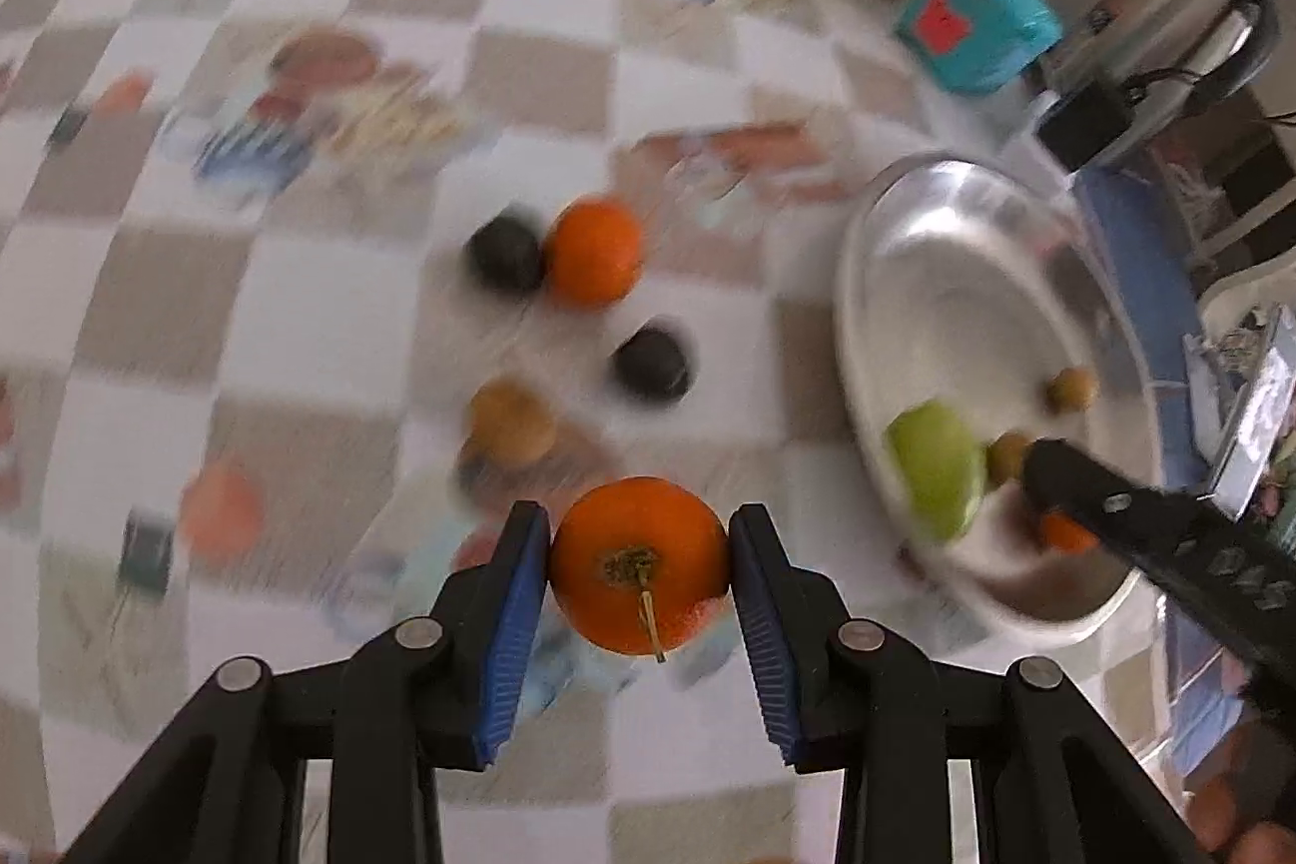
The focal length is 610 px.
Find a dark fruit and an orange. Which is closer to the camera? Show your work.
Dark fruit: pixel (651, 363), depth ≈ 19.4 cm
Orange: pixel (640, 552), depth ≈ 10.3 cm
Depths: 10.3 < 19.4
Closer: orange
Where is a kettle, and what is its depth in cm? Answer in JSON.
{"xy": [1122, 66], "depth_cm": 34.3}
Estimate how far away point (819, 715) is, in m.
0.064
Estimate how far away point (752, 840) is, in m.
0.157
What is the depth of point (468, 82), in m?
0.237
